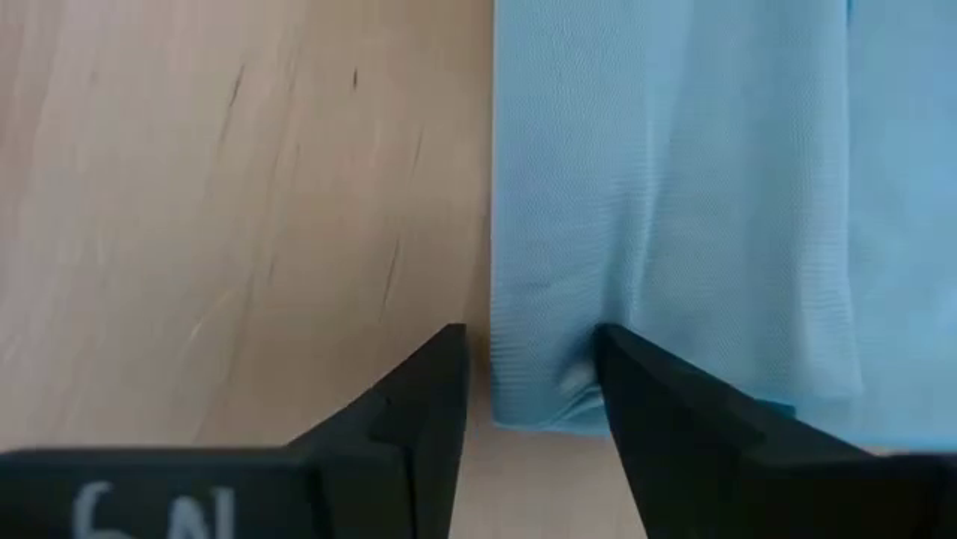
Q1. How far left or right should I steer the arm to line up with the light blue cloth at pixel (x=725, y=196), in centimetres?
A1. right 4.7 cm

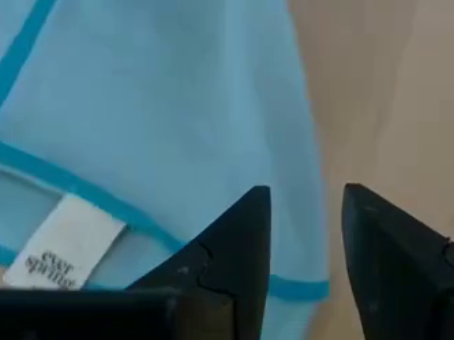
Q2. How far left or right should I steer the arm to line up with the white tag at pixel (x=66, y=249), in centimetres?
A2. left 8.5 cm

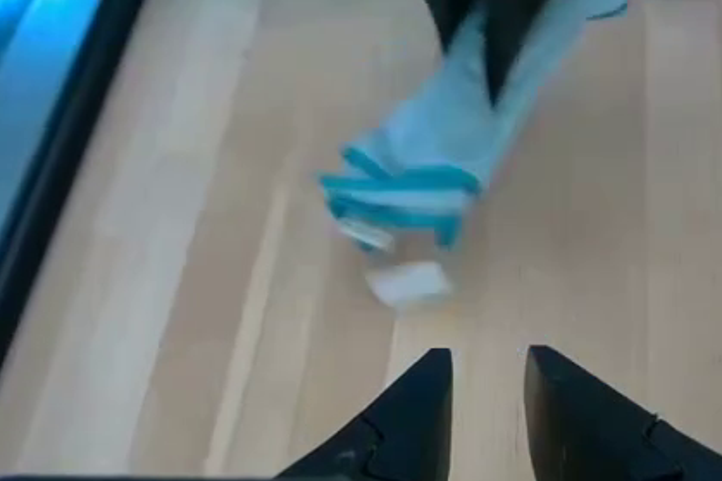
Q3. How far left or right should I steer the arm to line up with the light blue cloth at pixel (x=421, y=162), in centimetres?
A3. left 1.9 cm

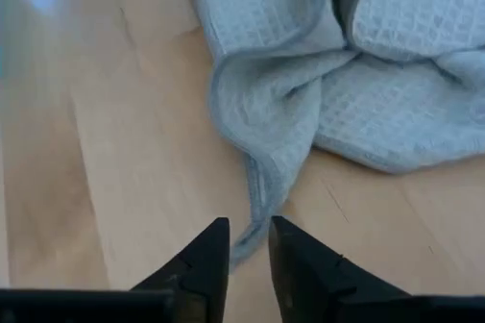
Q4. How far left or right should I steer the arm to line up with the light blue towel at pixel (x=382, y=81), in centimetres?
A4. right 7.3 cm

